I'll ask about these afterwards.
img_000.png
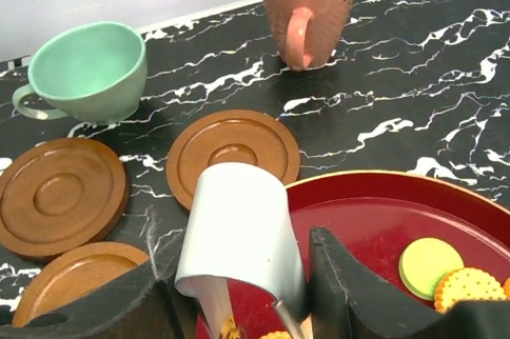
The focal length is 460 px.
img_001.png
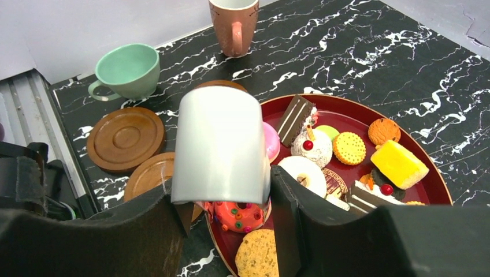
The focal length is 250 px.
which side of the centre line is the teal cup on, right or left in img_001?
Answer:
left
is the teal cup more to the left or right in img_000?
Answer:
left
